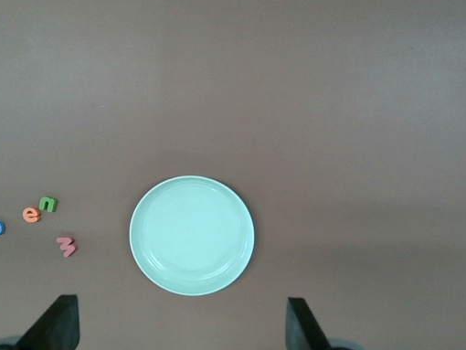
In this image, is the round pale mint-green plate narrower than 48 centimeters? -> Yes
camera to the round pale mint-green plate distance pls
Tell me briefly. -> Its depth is about 57.9 centimeters.
